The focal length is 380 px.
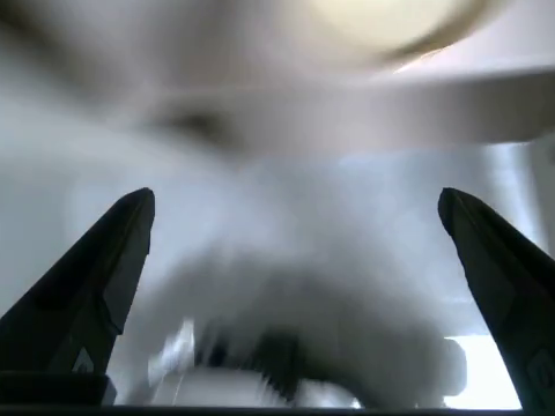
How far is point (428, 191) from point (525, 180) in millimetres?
132

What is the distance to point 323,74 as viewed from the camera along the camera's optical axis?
0.288 metres

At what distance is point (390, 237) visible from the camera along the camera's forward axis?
0.642m

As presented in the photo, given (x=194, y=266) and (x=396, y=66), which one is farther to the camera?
(x=194, y=266)

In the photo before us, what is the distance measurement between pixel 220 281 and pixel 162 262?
129 mm

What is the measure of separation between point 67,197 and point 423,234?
66.2 centimetres

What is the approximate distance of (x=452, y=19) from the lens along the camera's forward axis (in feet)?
0.851

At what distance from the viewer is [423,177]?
1.997 feet

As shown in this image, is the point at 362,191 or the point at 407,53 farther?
the point at 362,191

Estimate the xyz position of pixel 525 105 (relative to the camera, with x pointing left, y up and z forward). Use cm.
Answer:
(-31.6, 13.0, 48.7)

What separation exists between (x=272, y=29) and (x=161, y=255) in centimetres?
57.4

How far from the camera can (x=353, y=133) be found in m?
0.600

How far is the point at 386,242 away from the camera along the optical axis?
2.112 ft

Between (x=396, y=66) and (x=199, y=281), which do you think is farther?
(x=199, y=281)

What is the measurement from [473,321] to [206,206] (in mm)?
499

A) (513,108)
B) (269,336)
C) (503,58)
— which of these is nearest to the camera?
(503,58)

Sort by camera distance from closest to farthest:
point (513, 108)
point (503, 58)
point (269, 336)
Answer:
point (503, 58), point (513, 108), point (269, 336)

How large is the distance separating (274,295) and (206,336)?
0.505ft

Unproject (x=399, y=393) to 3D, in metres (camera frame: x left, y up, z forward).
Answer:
(-0.197, -0.300, 0.616)

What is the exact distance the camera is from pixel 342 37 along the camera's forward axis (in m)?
0.280

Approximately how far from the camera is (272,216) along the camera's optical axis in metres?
0.702

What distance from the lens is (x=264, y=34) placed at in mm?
294

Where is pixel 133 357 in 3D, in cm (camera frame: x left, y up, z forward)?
(28.6, -29.9, 75.4)
